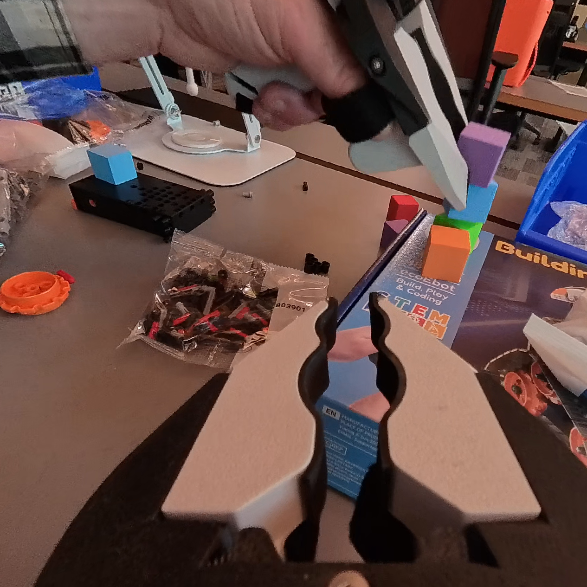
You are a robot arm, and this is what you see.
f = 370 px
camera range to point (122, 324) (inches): 11.0
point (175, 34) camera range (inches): 8.3
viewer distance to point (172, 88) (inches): 30.7
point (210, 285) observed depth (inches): 11.9
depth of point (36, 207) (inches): 15.7
